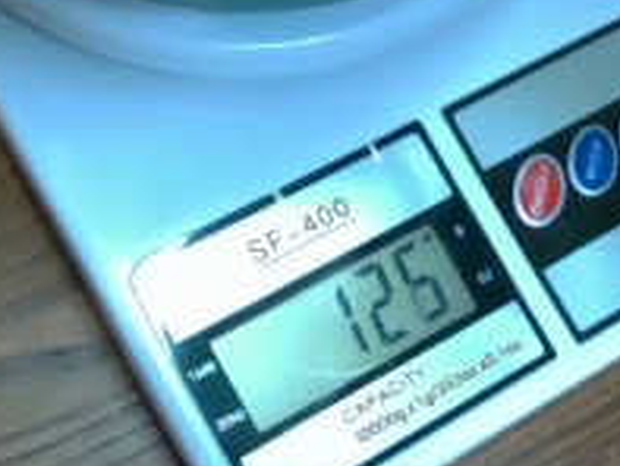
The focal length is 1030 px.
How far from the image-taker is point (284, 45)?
20.2cm

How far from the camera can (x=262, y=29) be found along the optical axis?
0.200 m

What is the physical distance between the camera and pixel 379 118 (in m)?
0.212

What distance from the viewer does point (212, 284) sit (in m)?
0.197

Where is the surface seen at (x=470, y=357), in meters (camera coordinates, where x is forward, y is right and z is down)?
(0.202, 0.032, 0.025)

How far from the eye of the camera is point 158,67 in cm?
20.2

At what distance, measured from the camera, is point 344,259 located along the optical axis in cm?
20.3

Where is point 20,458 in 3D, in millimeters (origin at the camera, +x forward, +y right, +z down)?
(198, -57, 45)

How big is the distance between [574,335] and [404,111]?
0.057 m

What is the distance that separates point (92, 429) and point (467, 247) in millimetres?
84

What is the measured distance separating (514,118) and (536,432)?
0.066 m

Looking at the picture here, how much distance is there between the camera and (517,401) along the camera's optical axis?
201 millimetres

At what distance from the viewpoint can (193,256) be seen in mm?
198

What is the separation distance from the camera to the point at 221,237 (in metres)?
0.200

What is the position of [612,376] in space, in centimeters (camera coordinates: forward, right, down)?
(22.2, 6.5, 3.1)
